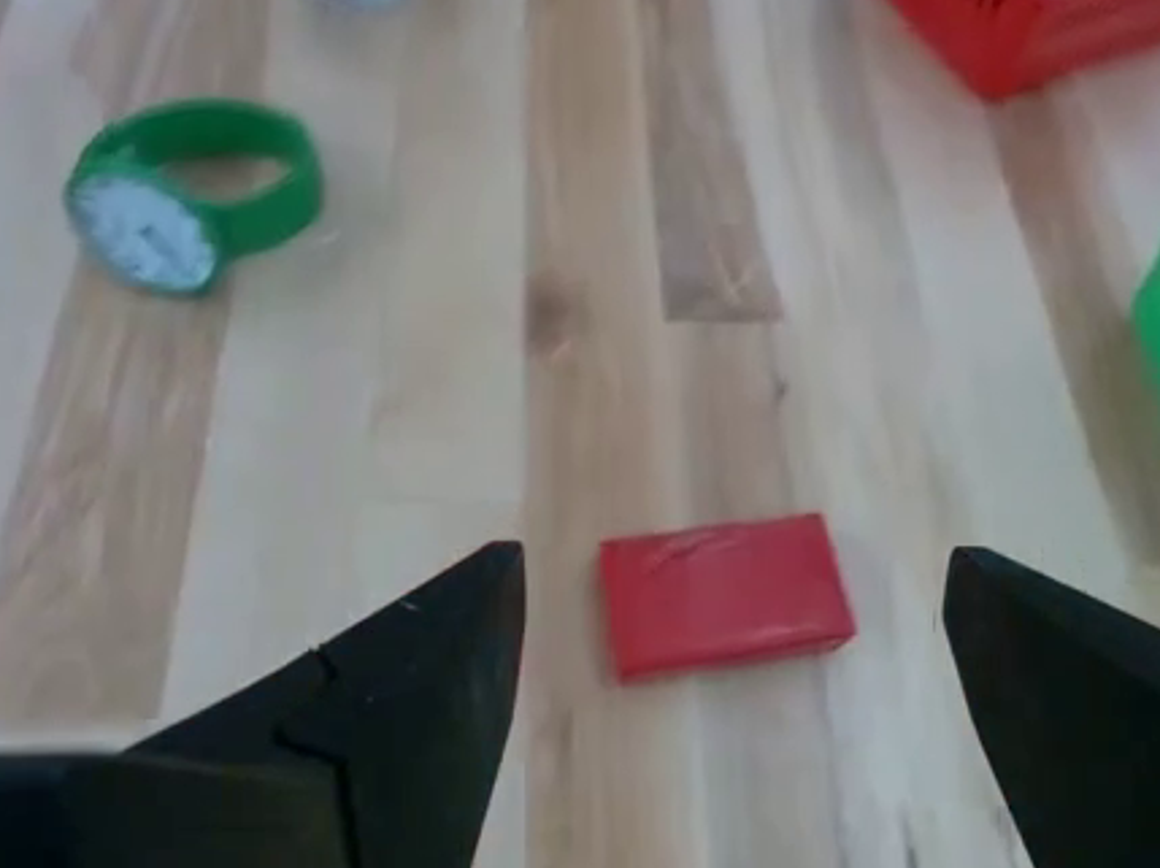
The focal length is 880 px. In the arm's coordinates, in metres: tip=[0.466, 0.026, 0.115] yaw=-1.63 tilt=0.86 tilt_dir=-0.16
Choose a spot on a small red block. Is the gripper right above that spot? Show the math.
Small red block: pixel (723, 590)
Spot straight below the gripper: (640, 746)
Gap right in the picture ≈ 0.019 m
Gap up in the picture ≈ 0.036 m
Picture right, in the arm's axes = (cos(yaw), sin(yaw)) = (cos(-1.63), sin(-1.63)) = (-0.059, -0.998)
Picture up, in the arm's axes = (-sin(yaw), cos(yaw)) = (0.998, -0.059)
Move = gap right * picture right + gap up * picture up = 0.019 * (-0.059, -0.998) + 0.036 * (0.998, -0.059) = (0.035, -0.021) m
Target = tip + move = (0.466, 0.026) + (0.035, -0.021) = (0.501, 0.005) m
Distance to move = sqrt(0.035^2 + (-0.021)^2) = 0.041 m
Lined up (within 0.02 m)? 0.041 >= 0.02, so no
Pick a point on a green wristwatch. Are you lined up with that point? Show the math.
Green wristwatch: pixel (163, 236)
Spot straight below the gripper: (640, 746)
Gap right in the picture ≈ -0.139 m
Gap up in the picture ≈ 0.129 m
Picture right, in the arm's axes = (cos(yaw), sin(yaw)) = (cos(-1.63), sin(-1.63)) = (-0.059, -0.998)
Picture up, in the arm's axes = (-sin(yaw), cos(yaw)) = (0.998, -0.059)
Move = gap right * picture right + gap up * picture up = -0.139 * (-0.059, -0.998) + 0.129 * (0.998, -0.059) = (0.137, 0.131) m
Target = tip + move = (0.466, 0.026) + (0.137, 0.131) = (0.603, 0.157) m
Distance to move = sqrt(0.137^2 + 0.131^2) = 0.190 m
Lined up (within 0.02 m)? 0.190 >= 0.02, so no
